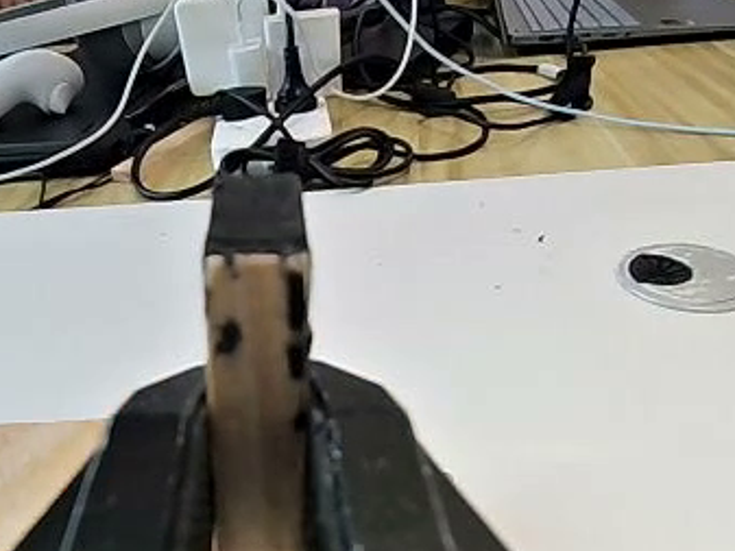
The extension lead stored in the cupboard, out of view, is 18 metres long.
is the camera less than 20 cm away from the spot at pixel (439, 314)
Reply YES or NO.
NO
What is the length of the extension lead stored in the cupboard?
18 metres.
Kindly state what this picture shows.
The picture shows a dark gripper with a wood-coloured, black-ended piece over a white surface, with cables and electrical plugs in the background.
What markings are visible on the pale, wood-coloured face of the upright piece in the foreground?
It bears several irregular black patches.
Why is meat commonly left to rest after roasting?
Resting helps the meat retain its juices when it is carved.
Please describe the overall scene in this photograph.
A dark gripper holding an upright, wood-coloured piece with a black end occupies the foreground, above a white sheet or board on a wooden surface. A clear, rounded item with a dark oval part lies on the white area to the right. Behind it are tangled cables, white plugs or adapters, and part of a laptop.
